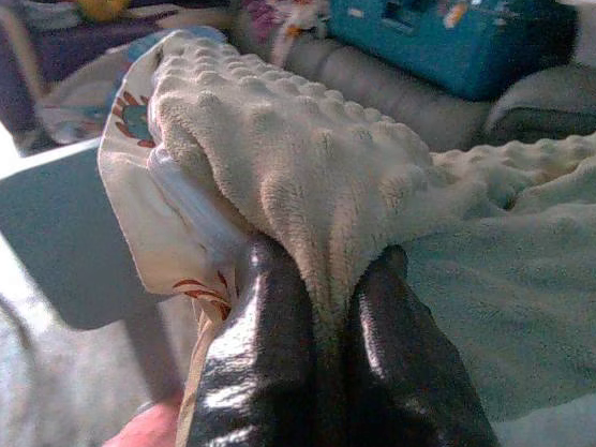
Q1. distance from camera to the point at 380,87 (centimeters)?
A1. Approximately 108.7 centimeters.

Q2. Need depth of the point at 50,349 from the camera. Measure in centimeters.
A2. 93.9 centimeters, roughly.

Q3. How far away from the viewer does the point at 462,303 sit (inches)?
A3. Roughly 4.1 inches from the viewpoint.

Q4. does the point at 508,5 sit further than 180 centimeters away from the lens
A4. No

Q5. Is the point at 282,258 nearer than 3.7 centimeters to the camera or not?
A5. No

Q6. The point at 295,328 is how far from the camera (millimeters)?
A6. The camera is 61 millimeters from the point at 295,328.

